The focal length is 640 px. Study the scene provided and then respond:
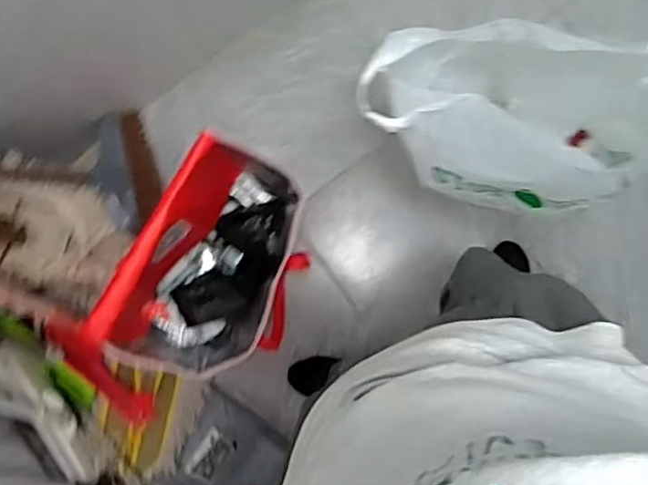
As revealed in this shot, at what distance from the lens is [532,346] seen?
49.1 cm

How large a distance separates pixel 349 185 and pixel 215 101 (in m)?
0.363

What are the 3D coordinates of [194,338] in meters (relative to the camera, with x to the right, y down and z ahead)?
(-0.280, 0.209, 1.385)

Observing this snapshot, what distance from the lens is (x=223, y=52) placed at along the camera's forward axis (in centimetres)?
146.8

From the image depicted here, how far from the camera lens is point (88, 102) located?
1.303 meters

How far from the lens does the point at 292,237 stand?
1.190 m

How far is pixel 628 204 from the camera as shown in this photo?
137.0 centimetres

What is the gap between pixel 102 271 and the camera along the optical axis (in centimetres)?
131.2

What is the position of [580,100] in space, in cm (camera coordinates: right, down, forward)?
(38.1, -21.1, 93.6)

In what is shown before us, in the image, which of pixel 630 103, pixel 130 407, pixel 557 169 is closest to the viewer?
pixel 557 169

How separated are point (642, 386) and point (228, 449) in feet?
3.826

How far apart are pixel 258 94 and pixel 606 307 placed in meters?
0.944

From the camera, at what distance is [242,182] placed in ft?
4.589

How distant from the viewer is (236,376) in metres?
1.422

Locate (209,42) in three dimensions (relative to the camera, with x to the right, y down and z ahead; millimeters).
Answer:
(-257, -450, 1437)

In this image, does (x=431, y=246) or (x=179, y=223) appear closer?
(x=179, y=223)

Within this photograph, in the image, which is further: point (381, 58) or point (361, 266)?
point (361, 266)

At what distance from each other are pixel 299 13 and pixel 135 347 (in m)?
0.820

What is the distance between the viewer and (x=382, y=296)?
1455 millimetres

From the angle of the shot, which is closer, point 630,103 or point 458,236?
point 630,103

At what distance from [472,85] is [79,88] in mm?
767

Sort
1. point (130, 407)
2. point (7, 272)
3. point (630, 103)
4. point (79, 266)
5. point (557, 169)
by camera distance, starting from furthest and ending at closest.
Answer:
point (130, 407) → point (79, 266) → point (7, 272) → point (630, 103) → point (557, 169)

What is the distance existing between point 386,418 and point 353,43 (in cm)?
114.5
